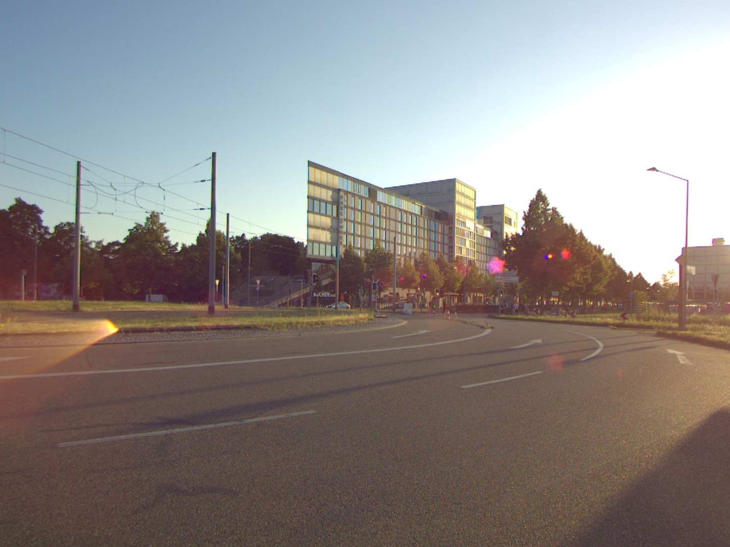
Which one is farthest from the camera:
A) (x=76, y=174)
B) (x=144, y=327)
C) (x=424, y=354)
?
(x=76, y=174)

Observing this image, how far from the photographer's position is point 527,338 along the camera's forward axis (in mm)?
17075

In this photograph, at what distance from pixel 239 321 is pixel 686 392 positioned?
1307cm

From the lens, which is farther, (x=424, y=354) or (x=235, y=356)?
(x=424, y=354)

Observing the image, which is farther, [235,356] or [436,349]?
[436,349]

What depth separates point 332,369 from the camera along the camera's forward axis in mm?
8946

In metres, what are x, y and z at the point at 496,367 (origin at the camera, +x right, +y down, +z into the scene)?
(2.62, 1.81, 10.00)

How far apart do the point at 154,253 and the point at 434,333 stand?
60.5 m

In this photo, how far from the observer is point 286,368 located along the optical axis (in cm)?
897

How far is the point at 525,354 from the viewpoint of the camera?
12.5 m

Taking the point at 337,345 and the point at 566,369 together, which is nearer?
the point at 566,369

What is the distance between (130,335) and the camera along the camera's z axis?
12.8 metres

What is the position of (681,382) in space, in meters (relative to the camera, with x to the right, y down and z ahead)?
(5.66, 1.89, 9.18)

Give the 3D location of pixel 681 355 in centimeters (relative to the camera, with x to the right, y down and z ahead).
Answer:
(848, 212, 1378)

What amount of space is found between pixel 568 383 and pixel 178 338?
9559mm

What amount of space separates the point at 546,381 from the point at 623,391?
3.73 ft

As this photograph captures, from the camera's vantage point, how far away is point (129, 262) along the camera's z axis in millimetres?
69879

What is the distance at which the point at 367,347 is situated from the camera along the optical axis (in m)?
12.6

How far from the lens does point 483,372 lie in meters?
9.32

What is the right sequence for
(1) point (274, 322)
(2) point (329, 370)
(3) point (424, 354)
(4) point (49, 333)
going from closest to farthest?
(2) point (329, 370) < (3) point (424, 354) < (4) point (49, 333) < (1) point (274, 322)

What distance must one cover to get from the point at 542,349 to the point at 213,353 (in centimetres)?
873

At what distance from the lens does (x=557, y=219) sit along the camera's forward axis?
198 feet

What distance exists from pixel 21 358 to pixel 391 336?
399 inches
